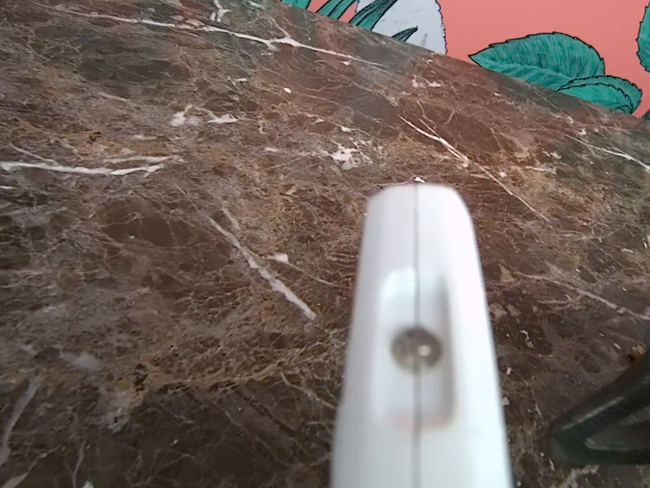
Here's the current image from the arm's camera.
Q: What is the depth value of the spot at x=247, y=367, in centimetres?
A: approx. 22.7 cm
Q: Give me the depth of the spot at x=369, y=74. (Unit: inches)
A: approx. 17.5 in
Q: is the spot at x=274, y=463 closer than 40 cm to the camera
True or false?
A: true
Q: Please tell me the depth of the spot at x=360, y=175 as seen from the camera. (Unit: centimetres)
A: approx. 33.6 cm
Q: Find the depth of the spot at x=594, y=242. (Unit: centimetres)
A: approx. 35.9 cm
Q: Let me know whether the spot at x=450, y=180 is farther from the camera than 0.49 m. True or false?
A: false
